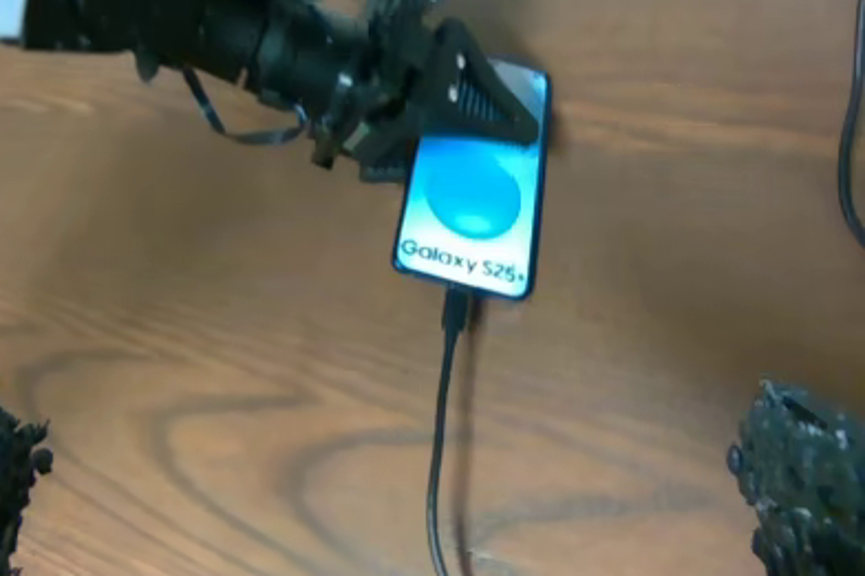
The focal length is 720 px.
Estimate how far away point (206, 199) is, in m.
0.50
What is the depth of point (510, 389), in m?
0.35
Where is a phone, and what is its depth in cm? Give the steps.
Location: (471, 215)
Endpoints: (415, 160), (542, 188)
Apparent size = √((542 − 415)² + (188 − 160)²) = 130 px
Real size ≈ 7.3 cm
Depth = focal length × real size / apparent size = 720 × 7.3 / 130 = 40.4 cm
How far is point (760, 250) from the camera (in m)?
0.35
